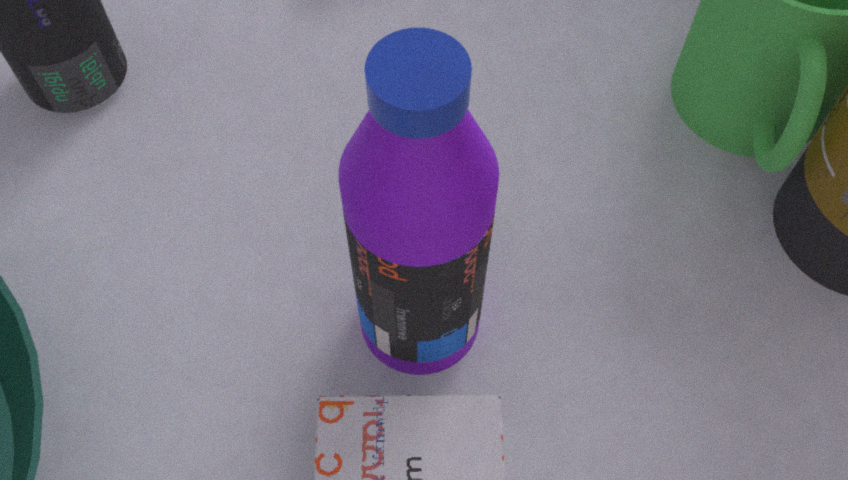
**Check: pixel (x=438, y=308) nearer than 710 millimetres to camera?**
Yes.

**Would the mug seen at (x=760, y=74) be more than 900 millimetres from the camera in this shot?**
No.

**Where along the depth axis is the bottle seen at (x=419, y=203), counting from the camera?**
267 millimetres.

